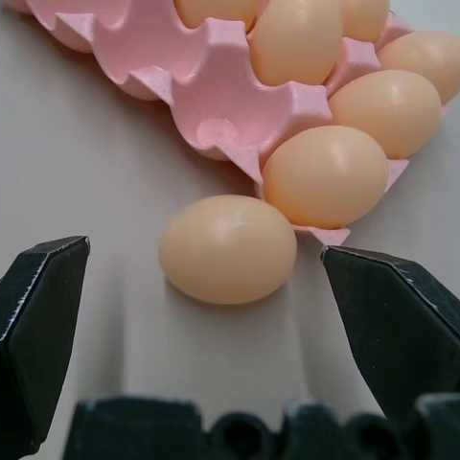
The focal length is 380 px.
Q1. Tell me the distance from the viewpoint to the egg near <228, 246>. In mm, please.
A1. 119 mm

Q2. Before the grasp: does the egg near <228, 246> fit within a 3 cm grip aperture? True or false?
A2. False

